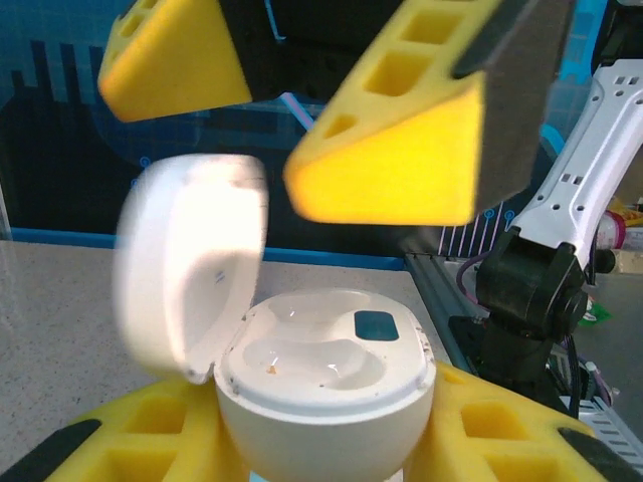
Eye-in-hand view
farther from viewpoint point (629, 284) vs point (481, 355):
Point (629, 284).
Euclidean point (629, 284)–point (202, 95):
759 millimeters.
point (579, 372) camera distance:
386 millimeters.
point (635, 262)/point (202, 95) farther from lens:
Point (635, 262).
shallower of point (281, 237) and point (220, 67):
Point (220, 67).
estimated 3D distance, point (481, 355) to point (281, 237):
395 millimeters.
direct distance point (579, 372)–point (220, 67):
426 millimeters.
